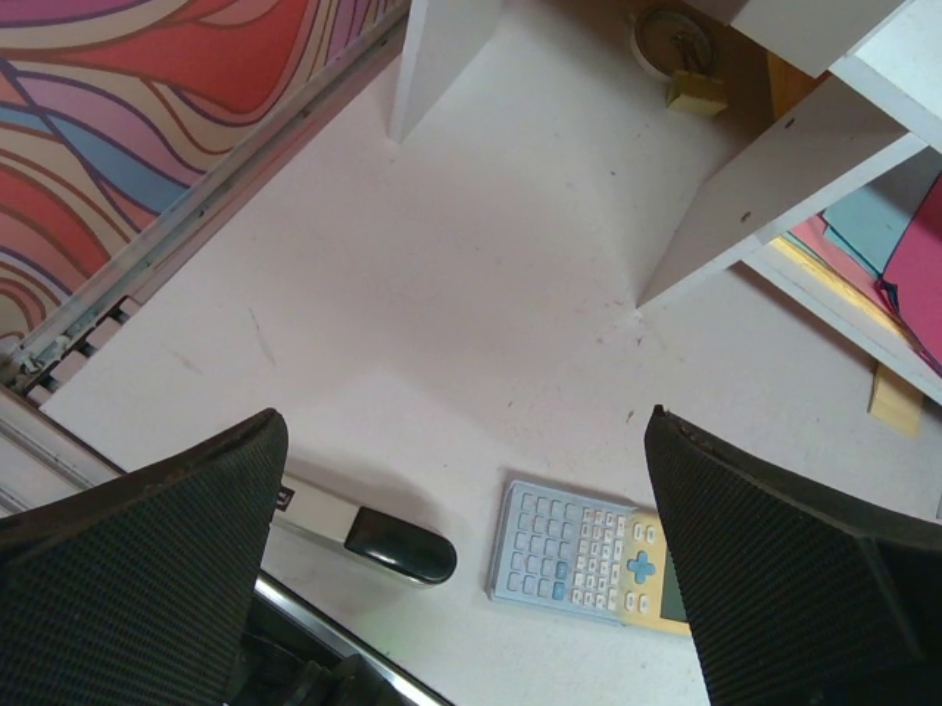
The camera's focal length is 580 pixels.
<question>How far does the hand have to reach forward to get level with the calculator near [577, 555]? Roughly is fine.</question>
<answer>63 millimeters</answer>
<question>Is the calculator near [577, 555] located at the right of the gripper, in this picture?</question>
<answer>Yes</answer>
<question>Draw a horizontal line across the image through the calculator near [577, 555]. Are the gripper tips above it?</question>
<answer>Yes</answer>
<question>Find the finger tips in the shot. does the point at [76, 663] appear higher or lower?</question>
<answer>Lower</answer>
